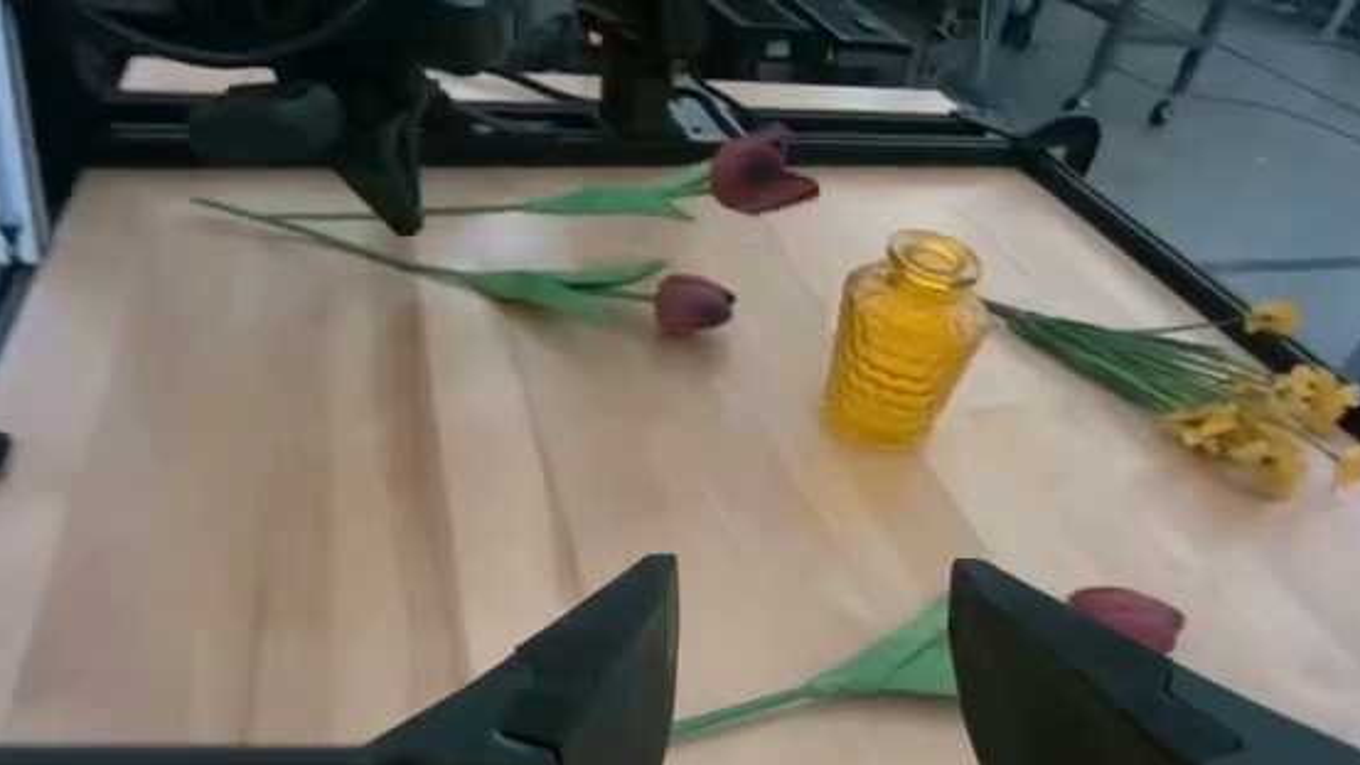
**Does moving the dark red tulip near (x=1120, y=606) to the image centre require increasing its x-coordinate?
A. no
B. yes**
A

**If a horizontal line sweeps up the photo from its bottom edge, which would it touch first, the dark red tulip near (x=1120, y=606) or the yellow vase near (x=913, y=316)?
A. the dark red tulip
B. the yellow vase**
A

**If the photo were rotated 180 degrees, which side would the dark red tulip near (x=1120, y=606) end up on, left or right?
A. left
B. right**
A

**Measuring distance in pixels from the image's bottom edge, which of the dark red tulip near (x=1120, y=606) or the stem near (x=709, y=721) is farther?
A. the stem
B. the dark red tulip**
B

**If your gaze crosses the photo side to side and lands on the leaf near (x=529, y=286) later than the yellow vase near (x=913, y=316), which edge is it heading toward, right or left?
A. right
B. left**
B

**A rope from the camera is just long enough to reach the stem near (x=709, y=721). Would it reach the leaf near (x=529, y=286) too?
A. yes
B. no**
B

